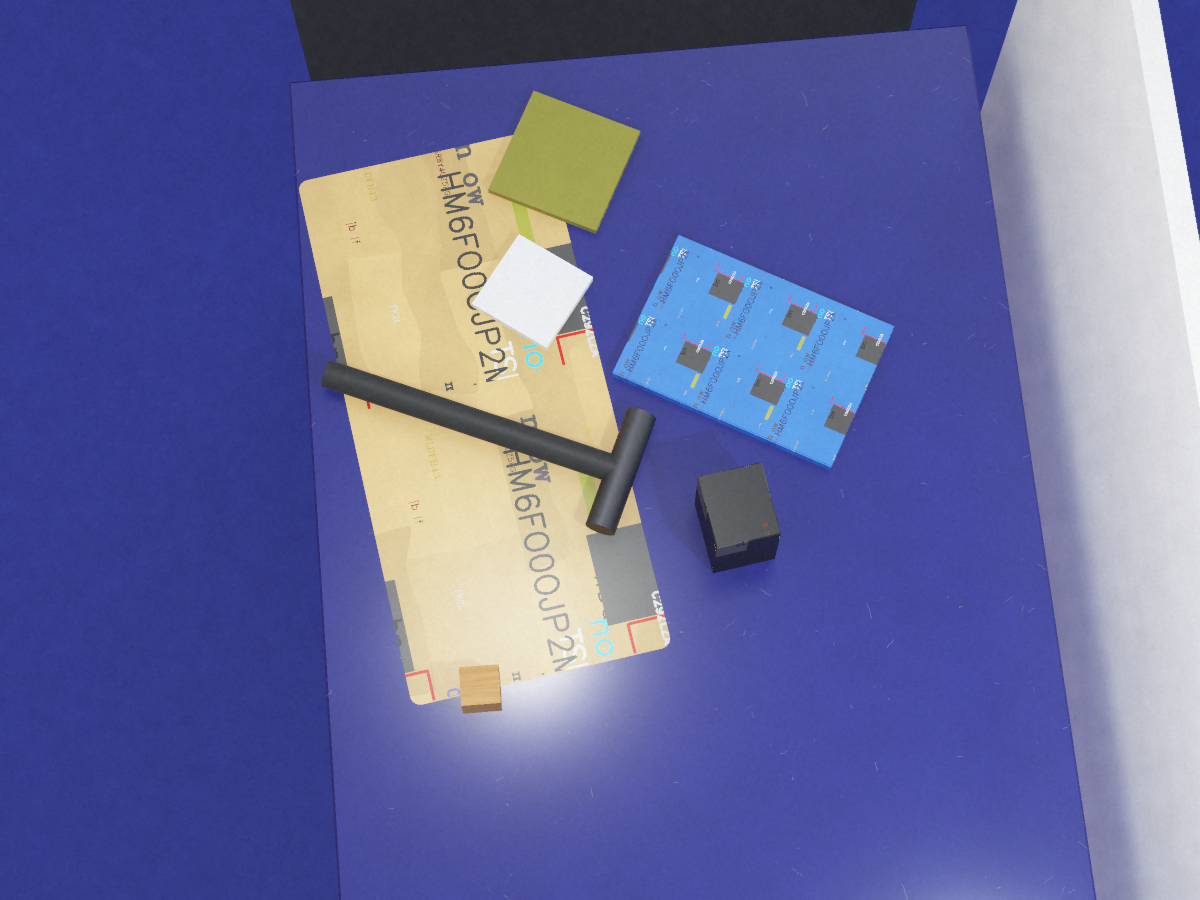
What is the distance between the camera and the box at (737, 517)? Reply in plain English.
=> Around 213 centimeters.
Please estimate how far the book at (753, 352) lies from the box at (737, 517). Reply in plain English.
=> Straight line: 19 centimeters.
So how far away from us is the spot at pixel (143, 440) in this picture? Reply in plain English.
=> Estimated at 312 centimeters.
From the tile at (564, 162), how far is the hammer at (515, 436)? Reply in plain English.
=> 27 centimeters or so.
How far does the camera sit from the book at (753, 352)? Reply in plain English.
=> It's 225 centimeters away.
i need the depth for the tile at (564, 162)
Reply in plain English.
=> It's roughly 230 centimeters from the lens.
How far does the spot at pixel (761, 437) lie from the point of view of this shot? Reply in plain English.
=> Approximately 223 centimeters.
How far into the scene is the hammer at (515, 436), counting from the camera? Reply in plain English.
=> About 221 centimeters from the camera.
